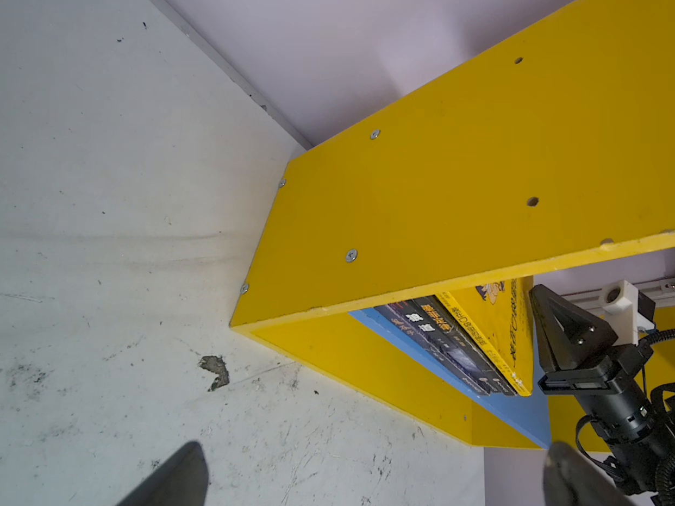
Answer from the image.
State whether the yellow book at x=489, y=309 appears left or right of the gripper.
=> Right
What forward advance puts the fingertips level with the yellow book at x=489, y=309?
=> About 0.20 meters
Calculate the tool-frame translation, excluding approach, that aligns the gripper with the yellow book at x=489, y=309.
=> Right: 0.10 meters, then down: 0.09 meters
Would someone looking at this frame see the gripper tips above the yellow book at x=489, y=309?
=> No
